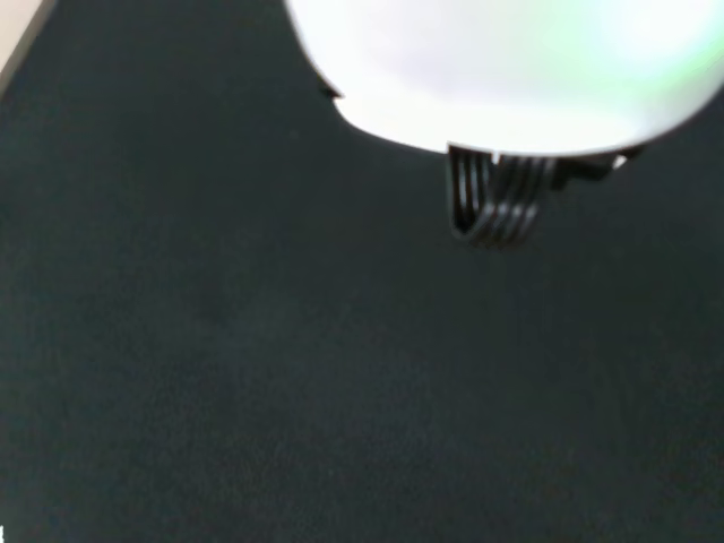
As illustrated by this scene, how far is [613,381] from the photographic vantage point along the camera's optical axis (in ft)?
1.063

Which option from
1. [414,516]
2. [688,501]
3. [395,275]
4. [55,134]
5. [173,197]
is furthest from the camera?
[55,134]

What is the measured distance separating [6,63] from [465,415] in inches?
15.25

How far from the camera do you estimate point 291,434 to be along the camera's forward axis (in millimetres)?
366

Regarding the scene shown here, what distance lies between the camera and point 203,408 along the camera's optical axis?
1.266 ft

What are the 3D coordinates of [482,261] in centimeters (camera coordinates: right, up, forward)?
(6.1, 0.6, 35.6)

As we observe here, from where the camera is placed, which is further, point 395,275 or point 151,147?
point 151,147

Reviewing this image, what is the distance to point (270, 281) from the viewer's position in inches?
15.40

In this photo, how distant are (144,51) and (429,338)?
270 millimetres

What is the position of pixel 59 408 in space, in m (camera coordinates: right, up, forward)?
(-0.181, -0.081, 0.413)

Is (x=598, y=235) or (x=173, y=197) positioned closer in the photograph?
(x=598, y=235)

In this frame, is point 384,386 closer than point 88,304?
Yes

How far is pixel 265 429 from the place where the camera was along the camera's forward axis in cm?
37.2

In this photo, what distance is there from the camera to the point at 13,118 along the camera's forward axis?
478mm

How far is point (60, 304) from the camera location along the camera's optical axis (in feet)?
1.411

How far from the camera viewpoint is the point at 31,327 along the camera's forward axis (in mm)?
432

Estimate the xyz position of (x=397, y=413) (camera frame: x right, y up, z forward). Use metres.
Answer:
(0.017, -0.072, 0.351)

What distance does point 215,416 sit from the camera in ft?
1.255

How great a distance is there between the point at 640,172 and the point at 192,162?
25.5 cm

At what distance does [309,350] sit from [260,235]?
0.245ft

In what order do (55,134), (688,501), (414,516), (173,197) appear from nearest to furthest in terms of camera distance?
1. (688,501)
2. (414,516)
3. (173,197)
4. (55,134)

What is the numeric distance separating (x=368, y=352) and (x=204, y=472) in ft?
0.366

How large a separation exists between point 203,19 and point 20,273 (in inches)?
7.84
